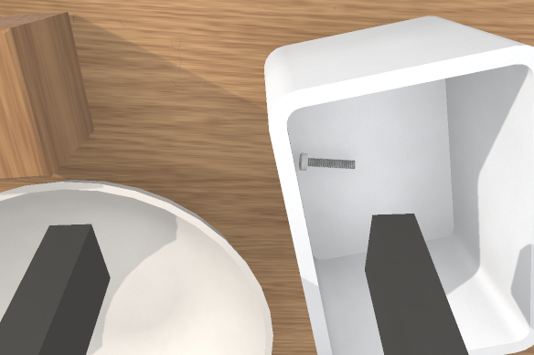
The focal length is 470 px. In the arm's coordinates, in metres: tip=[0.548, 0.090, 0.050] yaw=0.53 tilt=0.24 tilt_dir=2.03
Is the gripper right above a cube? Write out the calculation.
Cube: at (10, 98)
Where the gripper would land: (242, 132)
Offset right in the picture ≈ -0.070 m
Offset up in the picture ≈ 0.032 m
Picture right, in the arm's axes = (cos(yaw), sin(yaw)) = (cos(0.53), sin(0.53)) = (0.863, 0.506)
Picture up, in the arm's axes = (-sin(yaw), cos(yaw)) = (-0.506, 0.863)
Move = offset right × picture right + offset up × picture up = -0.070 × (0.863, 0.506) + 0.032 × (-0.506, 0.863) = (-0.077, -0.008) m
New position = tip + move = (0.548, 0.090) + (-0.077, -0.008) = (0.471, 0.082) m
Distance to move = √((-0.077)² + (-0.008)²) = 0.077 m
Lined up (within 0.02 m)? 0.077 ≥ 0.02, so no
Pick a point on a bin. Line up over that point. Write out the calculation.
Bin: at (419, 166)
Where the gripper would land: (242, 132)
Offset right in the picture ≈ 0.077 m
Offset up in the picture ≈ -0.019 m
Picture right, in the arm's axes = (cos(yaw), sin(yaw)) = (cos(0.53), sin(0.53)) = (0.863, 0.506)
Picture up, in the arm's axes = (-sin(yaw), cos(yaw)) = (-0.506, 0.863)
Move = offset right × picture right + offset up × picture up = 0.077 × (0.863, 0.506) + (-0.019) × (-0.506, 0.863) = (0.076, 0.023) m
New position = tip + move = (0.548, 0.090) + (0.076, 0.023) = (0.624, 0.113) m
Distance to move = √(0.076² + 0.023²) = 0.079 m
Already lined up (within 0.02 m)? 0.079 ≥ 0.02, so no
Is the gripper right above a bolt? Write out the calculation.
Bolt: at (324, 162)
Where the gripper would land: (242, 132)
Offset right in the picture ≈ 0.034 m
Offset up in the picture ≈ -0.012 m
Picture right, in the arm's axes = (cos(yaw), sin(yaw)) = (cos(0.53), sin(0.53)) = (0.863, 0.506)
Picture up, in the arm's axes = (-sin(yaw), cos(yaw)) = (-0.506, 0.863)
Move = offset right × picture right + offset up × picture up = 0.034 × (0.863, 0.506) + (-0.012) × (-0.506, 0.863) = (0.035, 0.007) m
New position = tip + move = (0.548, 0.090) + (0.035, 0.007) = (0.583, 0.097) m
Distance to move = √(0.035² + 0.007²) = 0.036 m
Lined up (within 0.02 m)? 0.036 ≥ 0.02, so no
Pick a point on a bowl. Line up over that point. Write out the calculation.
Bowl: at (151, 303)
Where the gripper would land: (242, 132)
Offset right in the picture ≈ -0.050 m
Offset up in the picture ≈ -0.087 m
Picture right, in the arm's axes = (cos(yaw), sin(yaw)) = (cos(0.53), sin(0.53)) = (0.863, 0.506)
Picture up, in the arm's axes = (-sin(yaw), cos(yaw)) = (-0.506, 0.863)
Move = offset right × picture right + offset up × picture up = -0.050 × (0.863, 0.506) + (-0.087) × (-0.506, 0.863) = (0.001, -0.100) m
New position = tip + move = (0.548, 0.090) + (0.001, -0.100) = (0.549, -0.010) m
Distance to move = √(0.001² + (-0.100)²) = 0.100 m
Already lined up (within 0.02 m)? 0.100 ≥ 0.02, so no
